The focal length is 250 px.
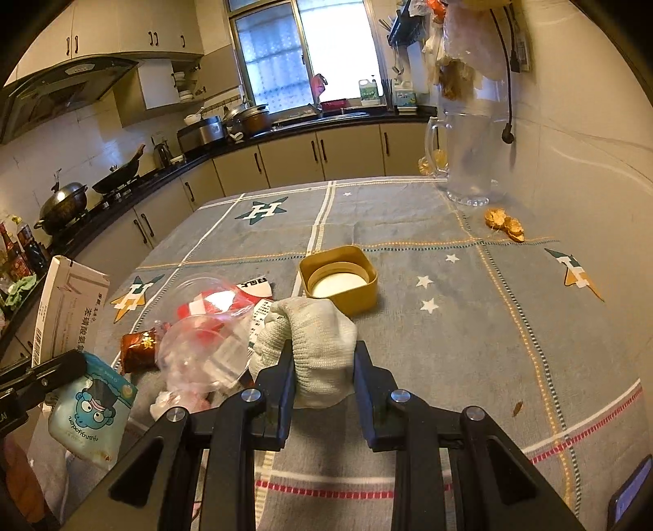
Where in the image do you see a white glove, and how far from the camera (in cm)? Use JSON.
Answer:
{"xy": [314, 339], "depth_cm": 10.2}

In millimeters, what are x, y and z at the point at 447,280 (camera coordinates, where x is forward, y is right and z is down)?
(224, 123, -1)

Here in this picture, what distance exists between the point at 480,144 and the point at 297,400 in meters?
0.410

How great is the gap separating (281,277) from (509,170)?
66.9 cm

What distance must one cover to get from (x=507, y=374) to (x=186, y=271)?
0.389 meters

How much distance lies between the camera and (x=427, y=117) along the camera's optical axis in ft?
3.588

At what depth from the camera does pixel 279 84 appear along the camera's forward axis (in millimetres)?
1599

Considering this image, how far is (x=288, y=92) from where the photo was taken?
1643 mm

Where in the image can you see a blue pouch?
(90, 413)

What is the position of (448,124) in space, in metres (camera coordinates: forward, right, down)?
(0.300, 0.200, -0.248)

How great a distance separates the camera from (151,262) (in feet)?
1.222

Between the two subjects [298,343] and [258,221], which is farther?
[258,221]

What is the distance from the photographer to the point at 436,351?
170mm

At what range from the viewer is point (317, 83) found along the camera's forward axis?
127.8 centimetres

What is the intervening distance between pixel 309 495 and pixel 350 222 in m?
0.321

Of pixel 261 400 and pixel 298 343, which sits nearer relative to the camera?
pixel 261 400

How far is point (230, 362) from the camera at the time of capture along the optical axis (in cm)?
15.4

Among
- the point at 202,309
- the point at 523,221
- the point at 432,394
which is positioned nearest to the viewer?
the point at 432,394

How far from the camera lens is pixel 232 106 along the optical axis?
1.599m
